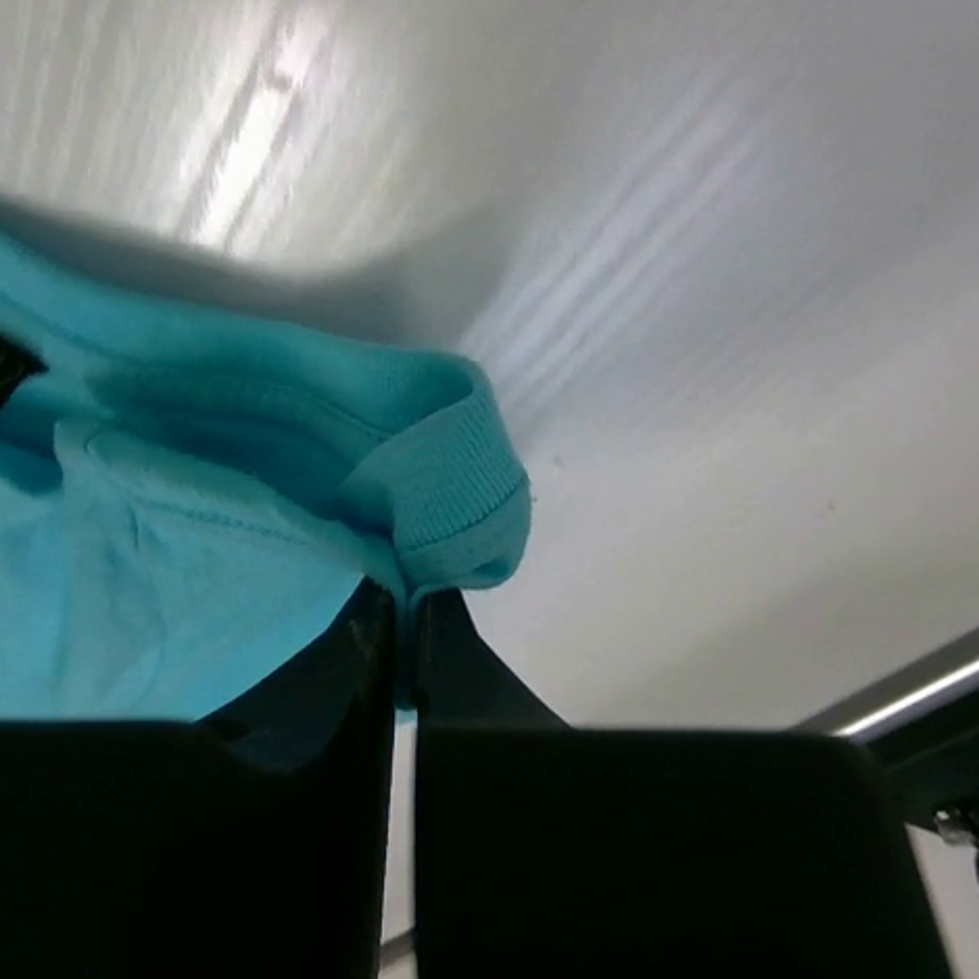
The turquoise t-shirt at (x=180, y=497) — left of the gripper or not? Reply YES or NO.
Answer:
YES.
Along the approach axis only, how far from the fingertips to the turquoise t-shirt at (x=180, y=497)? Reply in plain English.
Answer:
Moving straight along its axis, the tool tip reaches the level of the turquoise t-shirt at (x=180, y=497) after 0.6 inches.
